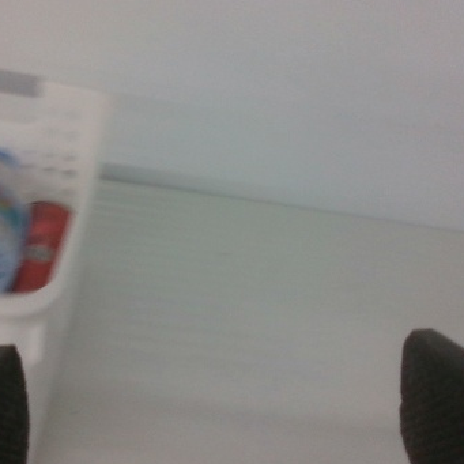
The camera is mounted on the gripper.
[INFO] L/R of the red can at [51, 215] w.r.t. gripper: left
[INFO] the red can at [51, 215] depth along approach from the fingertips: 0.325 meters
